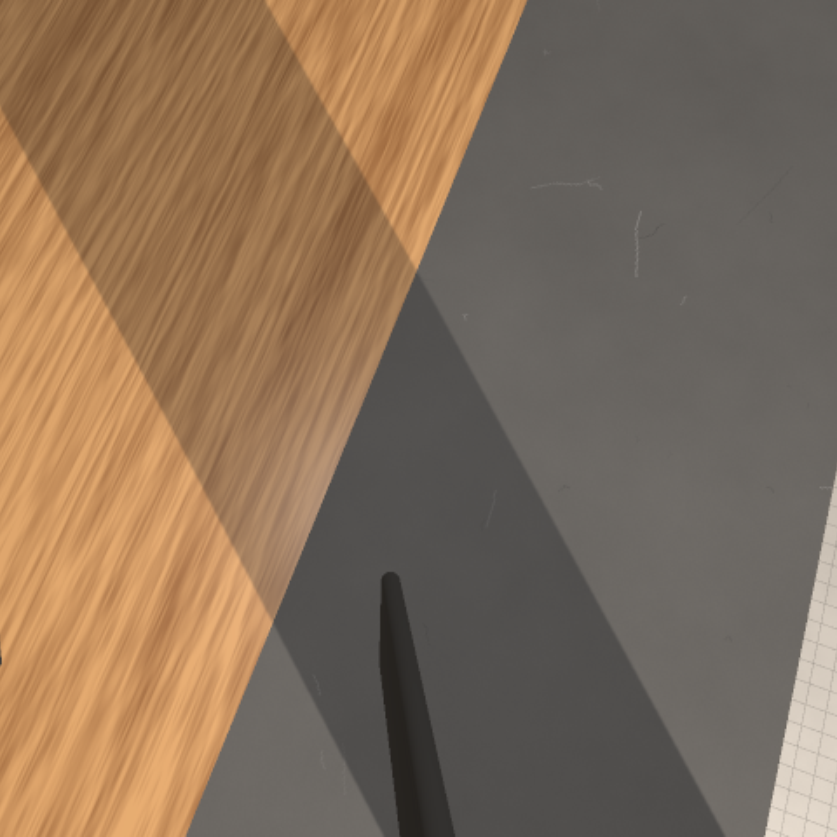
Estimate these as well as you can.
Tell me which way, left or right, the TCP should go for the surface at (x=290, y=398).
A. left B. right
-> B.
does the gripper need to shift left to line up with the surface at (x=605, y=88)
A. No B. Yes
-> A.
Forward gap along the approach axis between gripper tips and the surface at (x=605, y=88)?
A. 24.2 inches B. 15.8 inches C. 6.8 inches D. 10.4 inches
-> C.
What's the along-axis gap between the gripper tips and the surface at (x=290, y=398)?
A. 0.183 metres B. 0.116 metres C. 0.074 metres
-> B.
